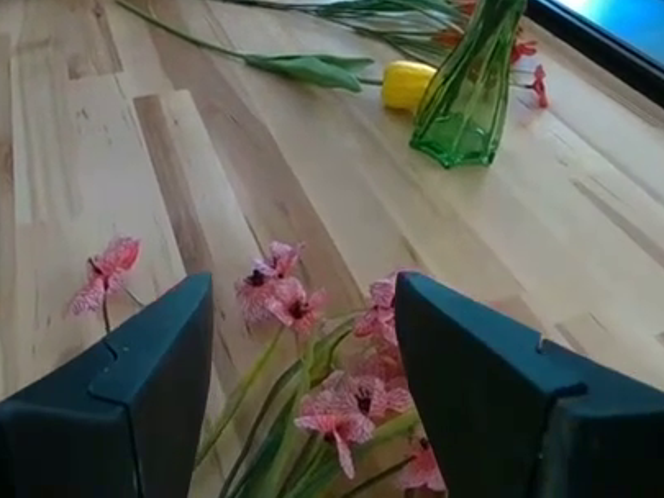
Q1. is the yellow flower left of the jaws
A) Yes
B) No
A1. B

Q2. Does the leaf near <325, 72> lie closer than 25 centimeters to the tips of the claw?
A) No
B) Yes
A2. A

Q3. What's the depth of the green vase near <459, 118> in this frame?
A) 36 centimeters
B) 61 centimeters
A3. A

